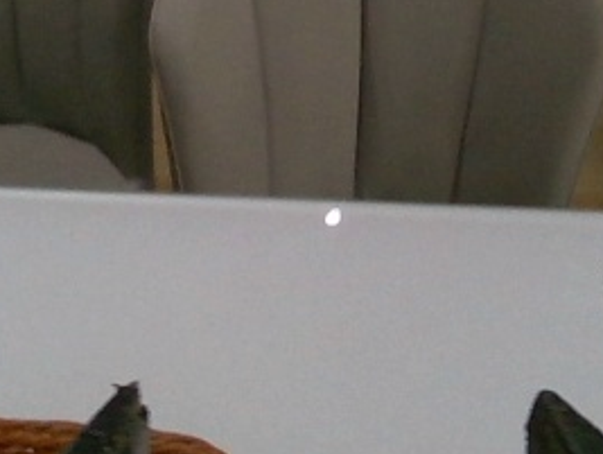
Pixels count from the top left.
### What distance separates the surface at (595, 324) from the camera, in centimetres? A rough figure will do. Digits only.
60

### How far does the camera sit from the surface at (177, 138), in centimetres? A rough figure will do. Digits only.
89

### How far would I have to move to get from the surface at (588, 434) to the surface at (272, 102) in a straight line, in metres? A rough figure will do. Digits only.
0.89

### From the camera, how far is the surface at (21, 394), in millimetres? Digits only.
519

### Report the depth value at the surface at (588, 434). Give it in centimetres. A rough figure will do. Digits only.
9

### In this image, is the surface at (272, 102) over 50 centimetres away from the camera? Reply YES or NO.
YES

